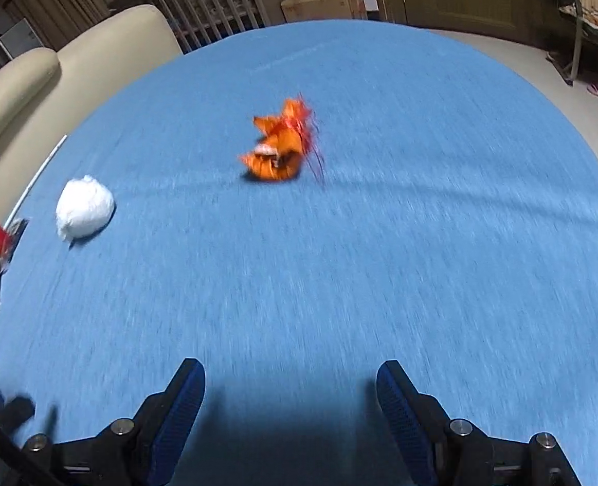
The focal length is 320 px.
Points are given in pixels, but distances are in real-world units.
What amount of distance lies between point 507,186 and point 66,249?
389 mm

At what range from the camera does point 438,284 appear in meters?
0.149

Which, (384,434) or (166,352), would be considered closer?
(384,434)

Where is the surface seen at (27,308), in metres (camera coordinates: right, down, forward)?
(-0.284, 0.059, 0.235)

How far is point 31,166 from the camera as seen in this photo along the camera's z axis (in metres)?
0.480

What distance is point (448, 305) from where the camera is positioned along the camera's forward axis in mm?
142

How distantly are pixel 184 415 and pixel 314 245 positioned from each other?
0.120 metres

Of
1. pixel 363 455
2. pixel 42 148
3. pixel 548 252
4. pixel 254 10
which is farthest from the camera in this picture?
pixel 254 10

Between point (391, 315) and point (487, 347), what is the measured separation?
0.052m

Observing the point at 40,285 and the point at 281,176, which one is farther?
the point at 40,285

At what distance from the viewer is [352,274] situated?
16.6 cm

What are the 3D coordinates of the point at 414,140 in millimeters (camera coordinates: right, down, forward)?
(85, -77, 214)

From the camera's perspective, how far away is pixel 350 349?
143mm

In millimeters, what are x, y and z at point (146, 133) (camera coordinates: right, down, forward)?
(-190, -144, 351)

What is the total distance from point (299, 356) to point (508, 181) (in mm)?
172

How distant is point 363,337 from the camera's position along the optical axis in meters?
0.145

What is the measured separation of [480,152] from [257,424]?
8.74 inches

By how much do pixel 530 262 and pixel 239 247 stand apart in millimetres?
175

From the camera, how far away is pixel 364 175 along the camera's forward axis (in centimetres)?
20.5

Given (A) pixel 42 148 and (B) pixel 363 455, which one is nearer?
(B) pixel 363 455

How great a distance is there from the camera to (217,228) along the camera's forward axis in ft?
0.696

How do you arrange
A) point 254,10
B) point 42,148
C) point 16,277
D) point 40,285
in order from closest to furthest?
point 40,285
point 16,277
point 42,148
point 254,10

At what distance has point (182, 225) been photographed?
0.224 metres
